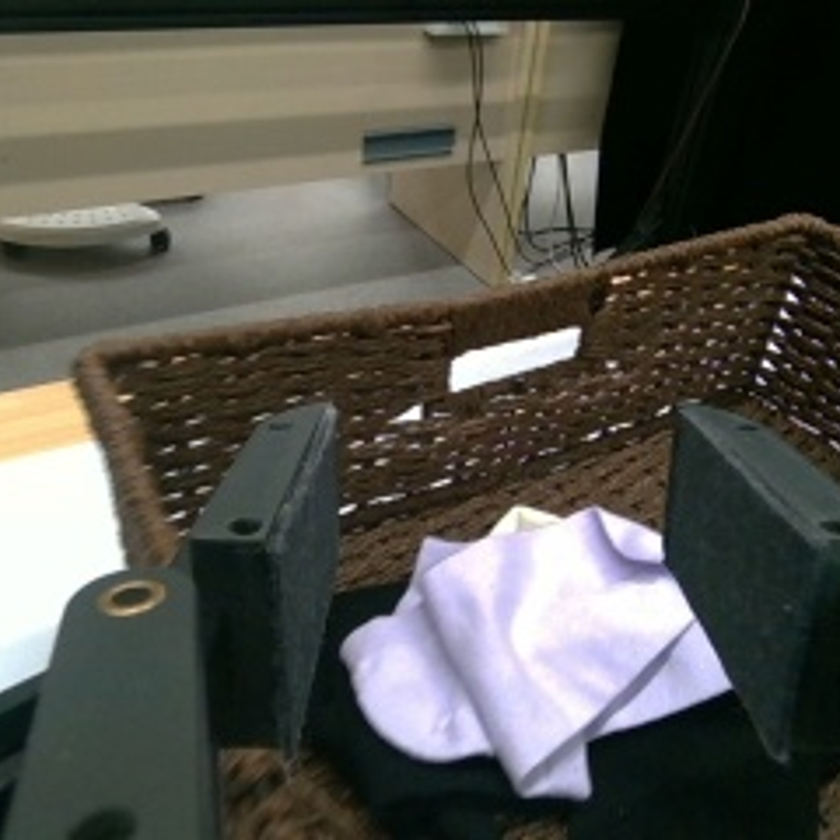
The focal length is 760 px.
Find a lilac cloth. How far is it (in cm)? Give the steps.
Position in the image: (540, 649)
Edge pixels: (448, 543), (597, 737)
Apparent size = √((597 − 448)² + (737 − 543)²) = 245 px
Physical size ≈ 9.0 cm
Distance from the camera = focal length × physical size / apparent size = 760 × 9.0 / 245 = 27.9 cm
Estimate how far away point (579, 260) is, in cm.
196.6
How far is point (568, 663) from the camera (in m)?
0.279
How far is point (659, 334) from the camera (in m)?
0.405
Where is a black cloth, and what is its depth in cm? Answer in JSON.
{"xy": [687, 782], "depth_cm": 25.3}
